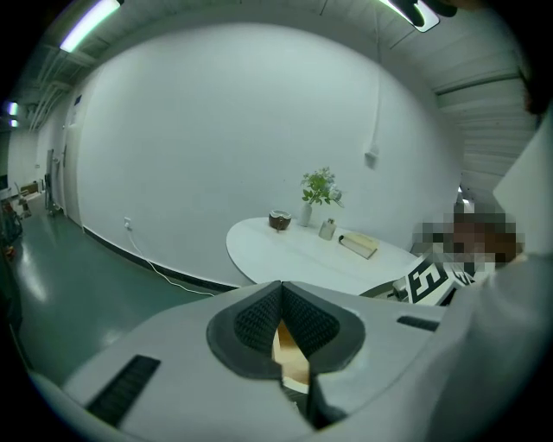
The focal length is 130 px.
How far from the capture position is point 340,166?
75.0 centimetres

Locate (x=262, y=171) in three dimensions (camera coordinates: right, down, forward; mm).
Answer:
(-98, -278, 723)

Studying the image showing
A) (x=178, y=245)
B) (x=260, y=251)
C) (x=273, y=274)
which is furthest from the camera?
(x=178, y=245)

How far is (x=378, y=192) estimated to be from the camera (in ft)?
2.706

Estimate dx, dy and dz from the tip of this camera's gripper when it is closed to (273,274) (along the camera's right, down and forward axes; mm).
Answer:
(-21, 77, 181)

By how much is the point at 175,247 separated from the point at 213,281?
401 mm

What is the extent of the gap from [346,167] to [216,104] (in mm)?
895

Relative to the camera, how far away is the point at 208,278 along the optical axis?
36.47 inches

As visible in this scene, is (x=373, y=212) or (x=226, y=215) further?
(x=373, y=212)

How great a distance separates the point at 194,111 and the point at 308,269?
1021mm

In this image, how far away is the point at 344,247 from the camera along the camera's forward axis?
1.821 ft

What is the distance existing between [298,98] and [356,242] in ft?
2.812

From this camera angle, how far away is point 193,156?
657 mm

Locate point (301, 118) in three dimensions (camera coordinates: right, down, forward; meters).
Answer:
(0.134, -0.593, 0.648)

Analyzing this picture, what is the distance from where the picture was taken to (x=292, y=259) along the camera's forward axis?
375 mm

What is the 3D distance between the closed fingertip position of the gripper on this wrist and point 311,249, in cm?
38.1

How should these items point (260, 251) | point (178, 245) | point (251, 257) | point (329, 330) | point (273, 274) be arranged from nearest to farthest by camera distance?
point (329, 330) → point (273, 274) → point (251, 257) → point (260, 251) → point (178, 245)

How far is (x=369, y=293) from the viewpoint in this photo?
0.303 meters

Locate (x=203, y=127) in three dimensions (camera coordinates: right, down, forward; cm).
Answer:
(-44.7, -54.6, 61.2)

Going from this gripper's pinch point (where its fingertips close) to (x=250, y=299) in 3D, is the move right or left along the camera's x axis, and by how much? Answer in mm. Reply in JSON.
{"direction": "left", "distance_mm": 25}

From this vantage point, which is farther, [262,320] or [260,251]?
[260,251]

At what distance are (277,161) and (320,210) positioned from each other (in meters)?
0.406

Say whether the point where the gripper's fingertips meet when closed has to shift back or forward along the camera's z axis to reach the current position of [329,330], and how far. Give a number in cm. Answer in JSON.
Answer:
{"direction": "back", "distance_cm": 5.9}

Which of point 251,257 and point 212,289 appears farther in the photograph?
point 212,289

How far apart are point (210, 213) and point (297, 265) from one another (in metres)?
0.663

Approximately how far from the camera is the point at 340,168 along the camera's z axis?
0.755 metres

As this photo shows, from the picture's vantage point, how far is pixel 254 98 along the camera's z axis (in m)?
0.590
